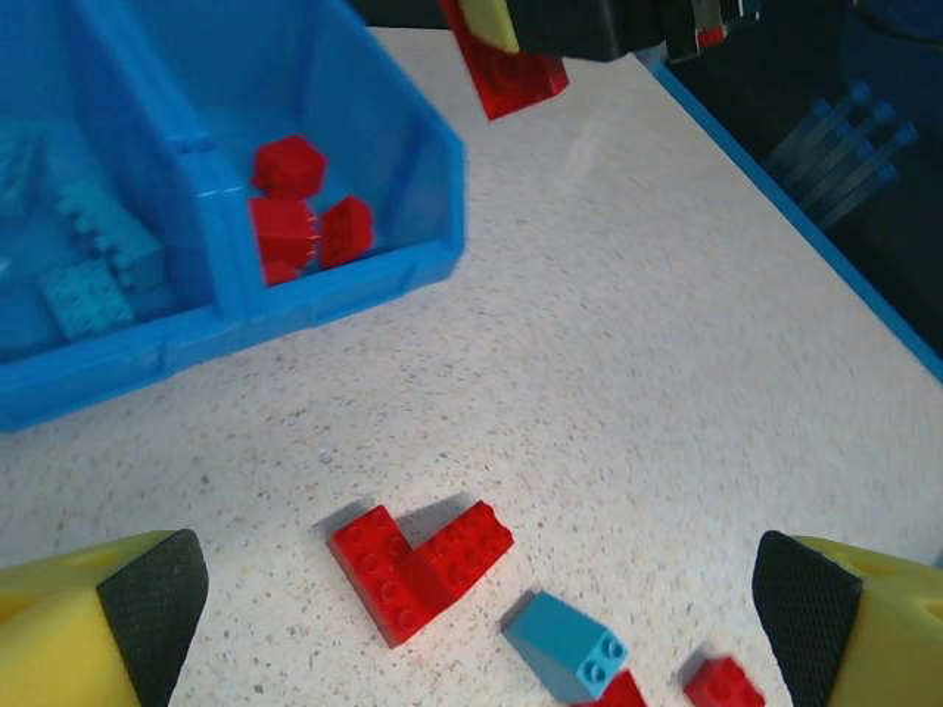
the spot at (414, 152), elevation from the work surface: 9 centimetres.
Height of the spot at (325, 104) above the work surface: 4 centimetres.
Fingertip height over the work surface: 23 centimetres.
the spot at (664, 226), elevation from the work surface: 0 centimetres.
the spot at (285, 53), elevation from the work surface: 5 centimetres.
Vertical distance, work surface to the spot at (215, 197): 11 centimetres.
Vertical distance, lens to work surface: 32 centimetres.
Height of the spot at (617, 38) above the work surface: 25 centimetres.
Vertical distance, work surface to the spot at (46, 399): 4 centimetres.
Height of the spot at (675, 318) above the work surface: 0 centimetres.
